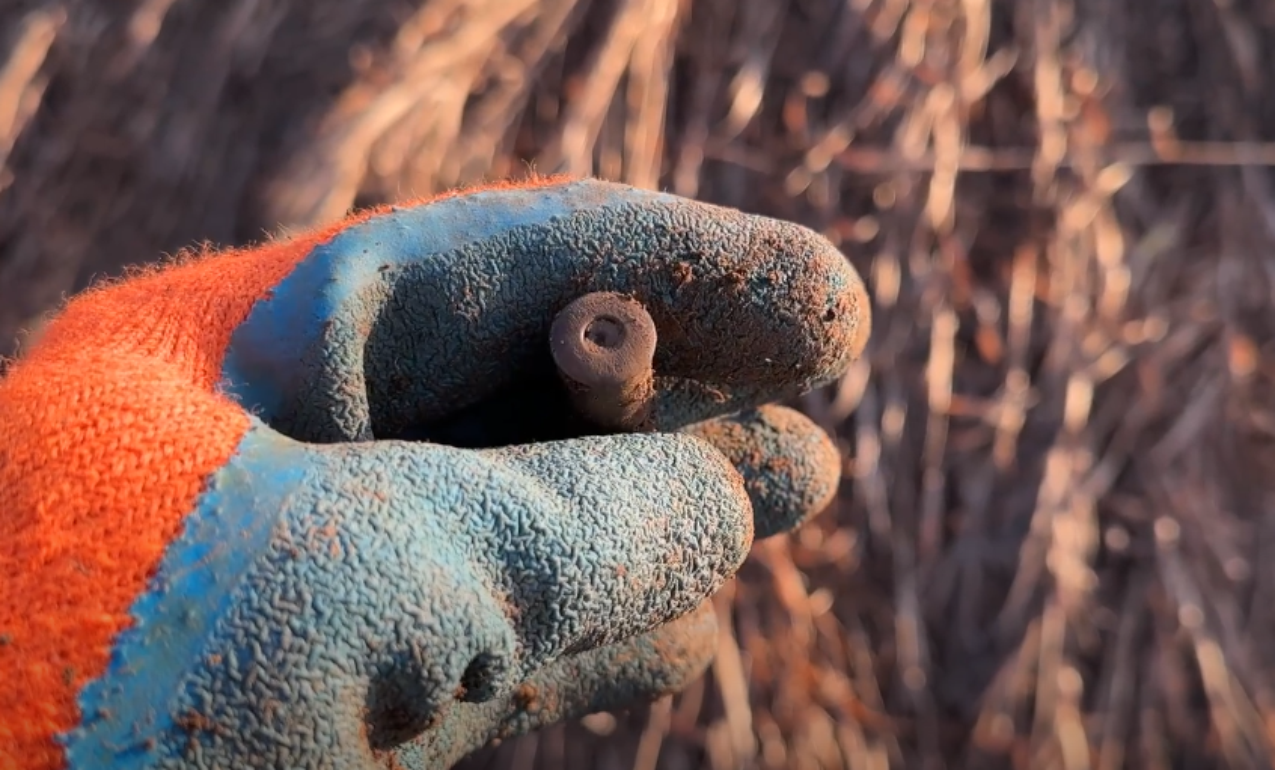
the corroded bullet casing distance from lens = 0.125 m
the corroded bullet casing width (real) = 0.011 m
